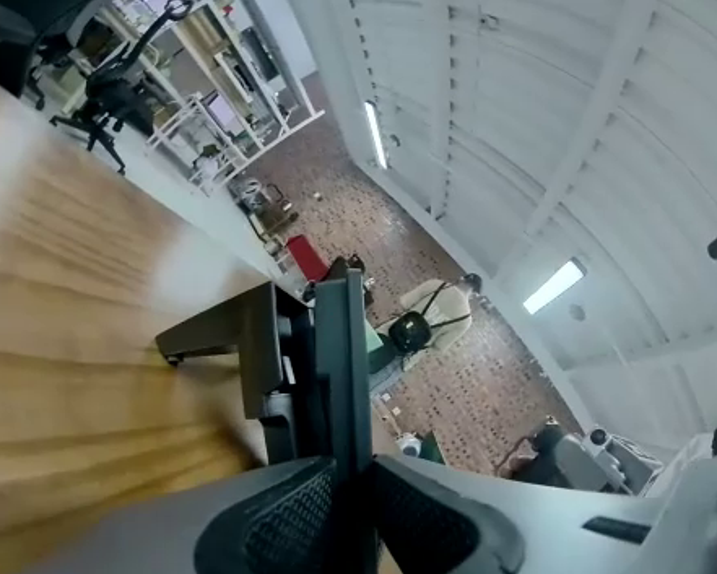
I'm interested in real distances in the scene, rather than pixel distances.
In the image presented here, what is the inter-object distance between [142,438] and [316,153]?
5.94 m

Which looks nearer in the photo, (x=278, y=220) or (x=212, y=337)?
(x=212, y=337)

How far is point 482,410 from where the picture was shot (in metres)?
2.79

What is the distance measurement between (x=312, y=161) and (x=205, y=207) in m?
3.01

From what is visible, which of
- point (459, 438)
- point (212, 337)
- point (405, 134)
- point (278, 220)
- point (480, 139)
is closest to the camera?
point (212, 337)

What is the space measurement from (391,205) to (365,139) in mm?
1377

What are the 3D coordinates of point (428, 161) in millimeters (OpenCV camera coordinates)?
(995, -1833, 3366)

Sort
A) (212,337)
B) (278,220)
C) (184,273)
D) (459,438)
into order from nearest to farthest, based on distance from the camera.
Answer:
(212,337)
(184,273)
(459,438)
(278,220)

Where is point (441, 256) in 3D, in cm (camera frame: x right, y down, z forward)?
(128.4, -49.9, 373.4)

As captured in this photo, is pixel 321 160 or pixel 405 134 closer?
pixel 405 134

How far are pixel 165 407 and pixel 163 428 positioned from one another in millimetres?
14

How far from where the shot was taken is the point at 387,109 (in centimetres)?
334.0

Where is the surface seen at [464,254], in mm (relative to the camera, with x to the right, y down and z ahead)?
(1626, -529, 3646)

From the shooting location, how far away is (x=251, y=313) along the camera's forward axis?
110mm

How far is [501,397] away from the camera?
2.80 meters

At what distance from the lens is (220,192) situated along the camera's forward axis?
147.38 inches

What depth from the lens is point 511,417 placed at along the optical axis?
2669 mm

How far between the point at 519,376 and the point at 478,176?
2.65m

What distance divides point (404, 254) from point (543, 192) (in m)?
2.18

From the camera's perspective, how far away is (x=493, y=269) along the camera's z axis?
11.731 ft

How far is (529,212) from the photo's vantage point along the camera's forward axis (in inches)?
91.40

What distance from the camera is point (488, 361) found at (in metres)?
3.01
